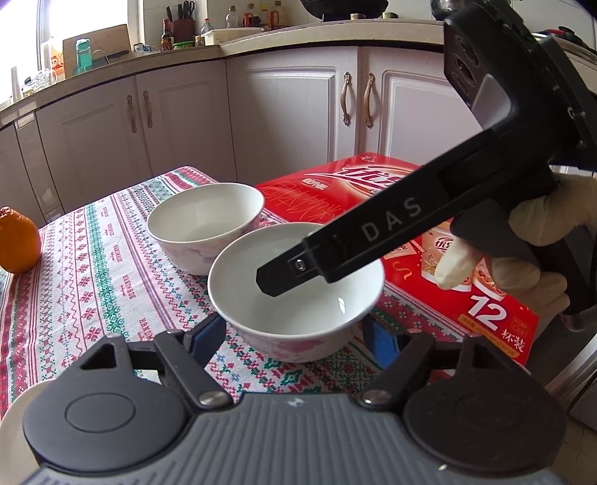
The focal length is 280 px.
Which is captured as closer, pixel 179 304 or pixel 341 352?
pixel 341 352

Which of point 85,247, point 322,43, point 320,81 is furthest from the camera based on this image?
point 320,81

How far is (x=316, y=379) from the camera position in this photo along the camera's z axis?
16.5 centimetres

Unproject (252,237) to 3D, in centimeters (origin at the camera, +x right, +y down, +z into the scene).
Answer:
(-3.1, -0.9, 19.2)

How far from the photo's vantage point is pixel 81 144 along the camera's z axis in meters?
0.692

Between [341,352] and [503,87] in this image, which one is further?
[341,352]

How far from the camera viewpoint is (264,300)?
185 mm

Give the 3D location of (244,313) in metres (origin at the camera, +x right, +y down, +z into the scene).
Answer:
(-0.032, 0.039, 0.169)

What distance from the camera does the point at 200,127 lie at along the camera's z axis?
3.286 feet

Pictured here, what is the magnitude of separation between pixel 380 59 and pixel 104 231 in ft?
2.197

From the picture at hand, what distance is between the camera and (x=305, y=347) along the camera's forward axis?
0.125 meters

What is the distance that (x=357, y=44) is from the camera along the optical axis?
0.534 meters

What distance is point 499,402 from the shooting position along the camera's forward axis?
4.7 cm

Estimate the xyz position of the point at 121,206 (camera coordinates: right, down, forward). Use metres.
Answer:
(-0.278, -0.070, 0.377)

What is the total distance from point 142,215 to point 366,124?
0.576m

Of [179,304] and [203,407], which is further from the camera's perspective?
[179,304]

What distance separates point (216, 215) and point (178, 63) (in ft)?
2.924

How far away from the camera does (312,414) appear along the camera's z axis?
55 mm

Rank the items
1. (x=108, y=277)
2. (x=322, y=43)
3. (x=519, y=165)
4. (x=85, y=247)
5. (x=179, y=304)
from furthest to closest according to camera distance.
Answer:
(x=322, y=43) → (x=85, y=247) → (x=108, y=277) → (x=179, y=304) → (x=519, y=165)

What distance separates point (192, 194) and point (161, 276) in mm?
93

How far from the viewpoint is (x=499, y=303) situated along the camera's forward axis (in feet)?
0.744

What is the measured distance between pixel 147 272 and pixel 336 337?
21.3 centimetres

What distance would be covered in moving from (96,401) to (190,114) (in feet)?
3.682
